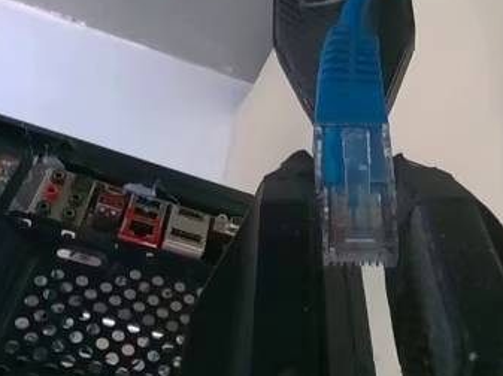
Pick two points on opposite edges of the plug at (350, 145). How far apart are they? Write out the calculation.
Actual size ~ 1.1 cm
Opposite edges: (313, 148), (389, 143)
Size in the image = sqrt((389 - 313)**2 + (148 - 143)**2) = 76 px
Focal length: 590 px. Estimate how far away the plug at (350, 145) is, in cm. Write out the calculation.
Distance = focal length * actual size / size in the image = 590 * 1.1 / 76 = 8.5 cm
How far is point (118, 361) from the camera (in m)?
0.261
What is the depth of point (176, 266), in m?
0.290
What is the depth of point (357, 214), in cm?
8.3
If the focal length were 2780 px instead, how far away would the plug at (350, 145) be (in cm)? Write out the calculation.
Distance = focal length * actual size / size in the image = 2780 * 1.1 / 76 = 40.2 cm
